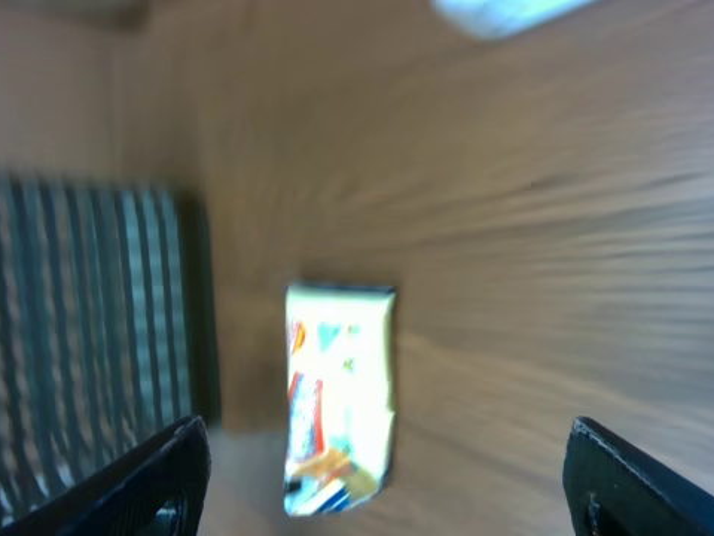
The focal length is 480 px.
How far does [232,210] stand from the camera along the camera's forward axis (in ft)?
1.956

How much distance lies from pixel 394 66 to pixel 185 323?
1.380 ft

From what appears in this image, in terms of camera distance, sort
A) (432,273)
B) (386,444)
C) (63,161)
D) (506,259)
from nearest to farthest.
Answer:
(506,259) < (432,273) < (386,444) < (63,161)

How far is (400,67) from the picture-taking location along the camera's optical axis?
1.221ft

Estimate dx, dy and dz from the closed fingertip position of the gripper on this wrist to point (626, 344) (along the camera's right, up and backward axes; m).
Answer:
(0.146, -0.008, -0.165)

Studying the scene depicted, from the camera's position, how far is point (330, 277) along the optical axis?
459 millimetres

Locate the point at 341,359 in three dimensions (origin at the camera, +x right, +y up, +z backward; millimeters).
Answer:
(-12, -76, -403)

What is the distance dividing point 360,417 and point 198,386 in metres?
0.320

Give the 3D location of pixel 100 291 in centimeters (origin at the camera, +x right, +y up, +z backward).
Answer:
(-28.5, -2.6, -55.1)

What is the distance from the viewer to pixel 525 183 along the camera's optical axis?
0.300 m

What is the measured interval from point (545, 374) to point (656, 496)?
0.254m

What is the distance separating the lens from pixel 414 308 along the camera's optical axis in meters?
0.381

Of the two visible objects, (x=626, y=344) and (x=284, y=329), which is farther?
(x=284, y=329)

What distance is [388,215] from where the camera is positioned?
1.297ft

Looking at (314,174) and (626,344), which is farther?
(314,174)

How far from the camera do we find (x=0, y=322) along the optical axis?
0.486 m

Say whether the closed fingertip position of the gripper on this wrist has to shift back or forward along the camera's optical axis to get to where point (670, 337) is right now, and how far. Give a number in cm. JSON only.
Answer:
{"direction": "forward", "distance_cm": 14.9}

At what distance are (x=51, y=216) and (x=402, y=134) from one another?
38.6cm

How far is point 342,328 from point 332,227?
99mm

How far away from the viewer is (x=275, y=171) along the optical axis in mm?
517

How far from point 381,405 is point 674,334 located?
232mm

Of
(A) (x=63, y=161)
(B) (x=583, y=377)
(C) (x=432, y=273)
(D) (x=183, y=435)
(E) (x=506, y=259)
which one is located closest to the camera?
(D) (x=183, y=435)

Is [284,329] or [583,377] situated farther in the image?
[284,329]

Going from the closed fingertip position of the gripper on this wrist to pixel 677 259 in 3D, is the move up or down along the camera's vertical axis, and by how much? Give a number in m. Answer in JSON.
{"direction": "up", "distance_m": 0.039}

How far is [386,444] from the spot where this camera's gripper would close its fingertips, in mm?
340

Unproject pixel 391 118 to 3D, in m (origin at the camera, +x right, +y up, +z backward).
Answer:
(0.028, 0.119, -0.384)

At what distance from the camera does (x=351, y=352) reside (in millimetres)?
399
